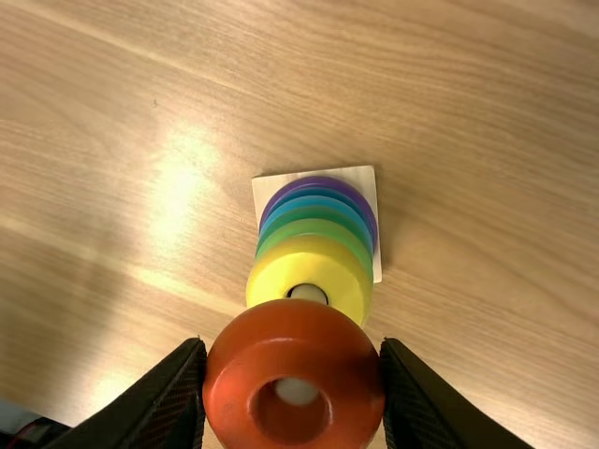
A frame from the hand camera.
Query: I need to know: is point 449,86 nearer the camera than point 245,398 is? Yes or no?
Result: No
Query: Report the depth value at point 242,178.
Result: 10.6 in
Query: What's nearer the camera in this picture, point 335,234 or point 169,395?
Result: Point 169,395
Query: Between point 208,94 and point 292,358, which is nearer the lens?
Result: Point 292,358
Query: Quick check: how far is point 335,234 from point 292,358?
Result: 3.3 in
Query: Estimate how far point 208,94 lies from point 245,398 in the physical scene.
Result: 8.8 in
